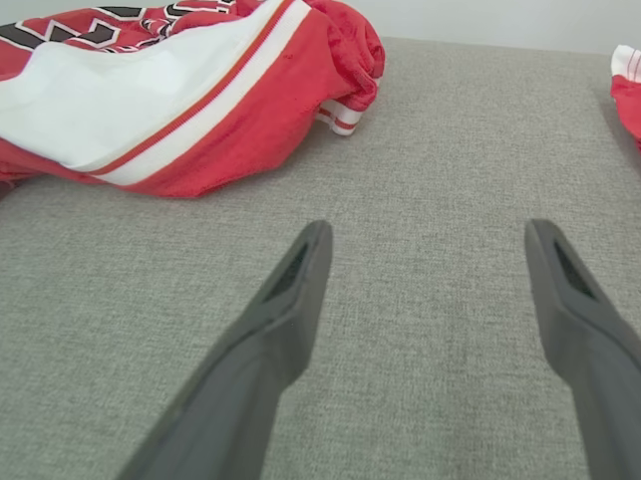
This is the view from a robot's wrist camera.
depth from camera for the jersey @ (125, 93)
24.1cm, roughly.

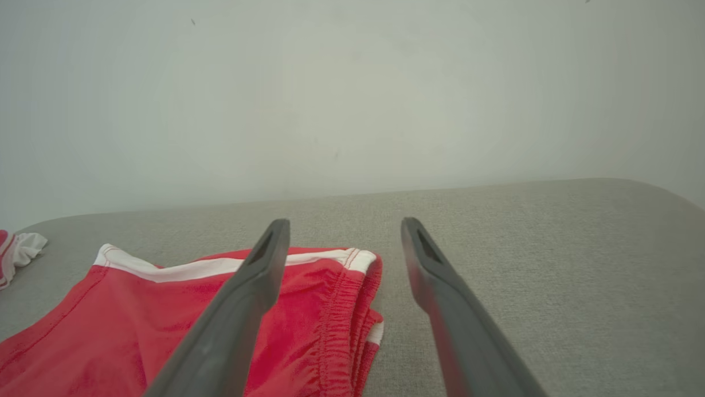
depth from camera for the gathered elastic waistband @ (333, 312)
15.0cm, roughly.

